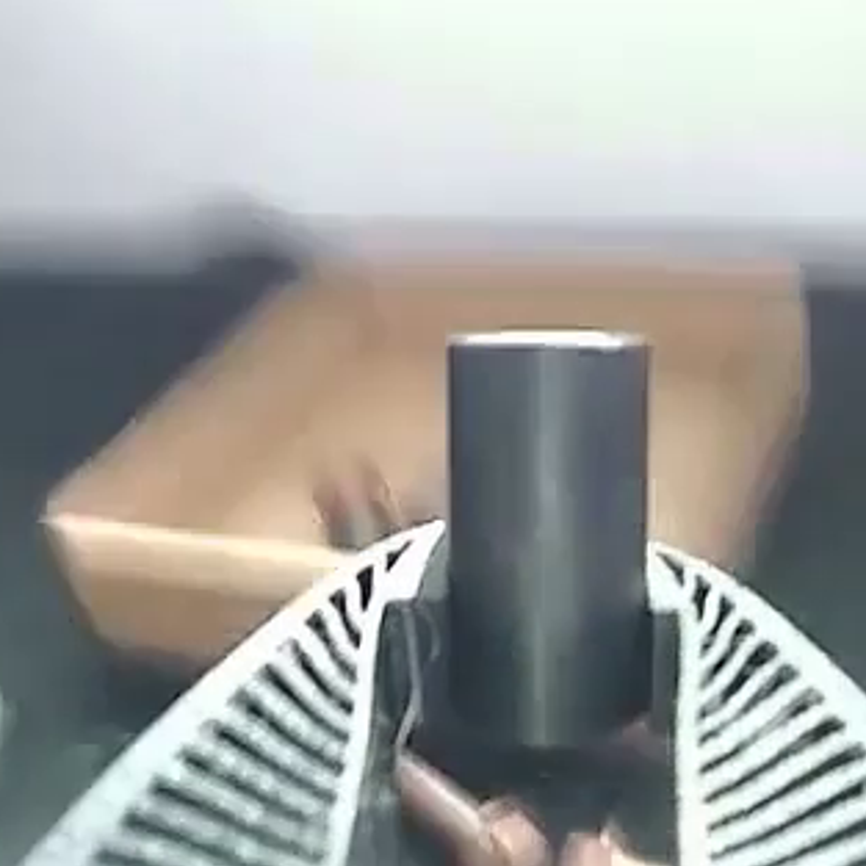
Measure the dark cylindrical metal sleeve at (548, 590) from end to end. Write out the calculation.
Physical size ≈ 3.7 cm
Edges: (547, 330), (550, 750)
Size in the image = √((550 − 547)² + (750 − 330)²) = 420 px
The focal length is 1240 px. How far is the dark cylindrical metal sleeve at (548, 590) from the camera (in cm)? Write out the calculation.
Depth = focal length × physical size ÷ size in the image = 1240 × 3.7 ÷ 420 = 10.9 cm
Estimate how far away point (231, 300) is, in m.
0.51
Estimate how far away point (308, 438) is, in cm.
40.0
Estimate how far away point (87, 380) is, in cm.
46.2
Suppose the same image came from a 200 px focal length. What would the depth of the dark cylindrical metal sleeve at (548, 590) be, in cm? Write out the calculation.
Depth = focal length × physical size ÷ size in the image = 200 × 3.7 ÷ 420 = 1.8 cm
